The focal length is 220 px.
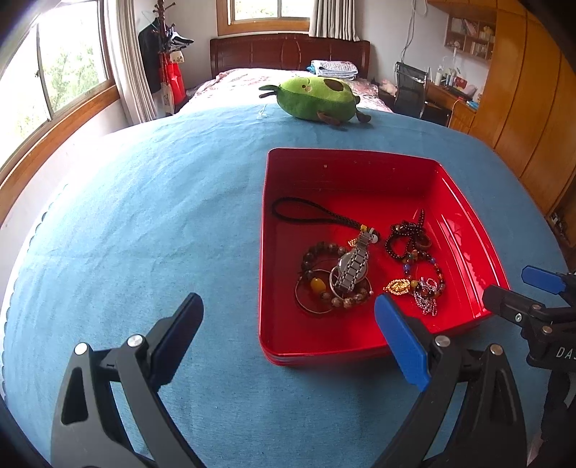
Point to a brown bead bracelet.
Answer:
(316, 252)

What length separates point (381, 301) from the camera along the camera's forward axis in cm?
10.5

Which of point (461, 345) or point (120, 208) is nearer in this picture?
point (461, 345)

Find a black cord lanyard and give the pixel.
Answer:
(306, 212)

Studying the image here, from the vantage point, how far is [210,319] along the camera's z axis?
197 mm

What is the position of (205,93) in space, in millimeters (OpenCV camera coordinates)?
(-771, -1318, 1618)

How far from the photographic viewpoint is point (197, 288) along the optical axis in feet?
0.713

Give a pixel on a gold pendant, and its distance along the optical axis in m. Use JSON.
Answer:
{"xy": [397, 287], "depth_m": 0.215}

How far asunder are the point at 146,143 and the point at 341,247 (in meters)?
0.523

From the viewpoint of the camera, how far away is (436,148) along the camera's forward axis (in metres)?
0.432

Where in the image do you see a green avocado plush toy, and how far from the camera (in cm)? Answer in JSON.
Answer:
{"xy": [316, 97], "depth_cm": 40.4}

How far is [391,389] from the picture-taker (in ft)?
0.508

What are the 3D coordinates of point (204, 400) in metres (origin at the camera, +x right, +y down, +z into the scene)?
(-0.076, 0.147, 0.148)

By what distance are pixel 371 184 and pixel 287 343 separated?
24.4 centimetres

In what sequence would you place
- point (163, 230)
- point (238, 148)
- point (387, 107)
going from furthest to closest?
point (387, 107)
point (238, 148)
point (163, 230)

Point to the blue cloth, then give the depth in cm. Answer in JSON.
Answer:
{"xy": [144, 223], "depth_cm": 27.2}

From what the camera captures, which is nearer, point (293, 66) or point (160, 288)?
point (160, 288)

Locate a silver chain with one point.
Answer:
(426, 304)

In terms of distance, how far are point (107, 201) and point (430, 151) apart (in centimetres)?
69.5

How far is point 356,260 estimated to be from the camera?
8.41 inches

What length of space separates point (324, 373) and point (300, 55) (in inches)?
108.18

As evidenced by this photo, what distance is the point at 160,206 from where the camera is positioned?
0.293m

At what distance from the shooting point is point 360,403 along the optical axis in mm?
150
